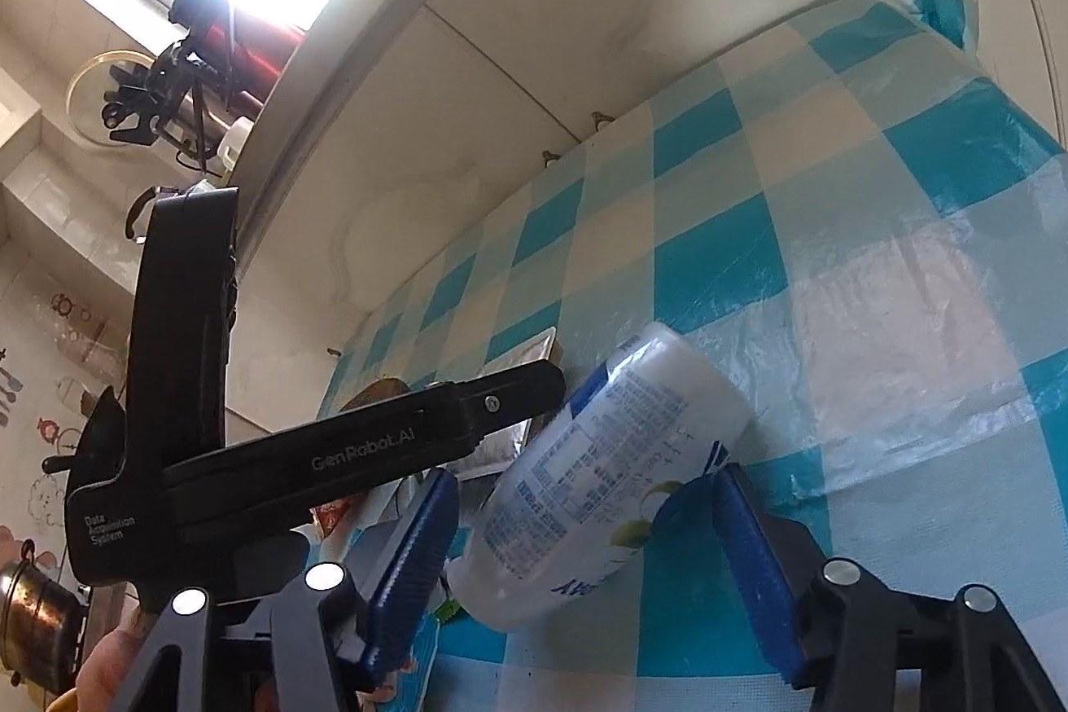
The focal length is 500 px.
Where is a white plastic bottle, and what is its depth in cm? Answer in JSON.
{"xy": [653, 420], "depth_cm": 11.0}
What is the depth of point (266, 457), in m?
0.100
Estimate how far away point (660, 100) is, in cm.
30.3
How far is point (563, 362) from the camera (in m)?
0.219
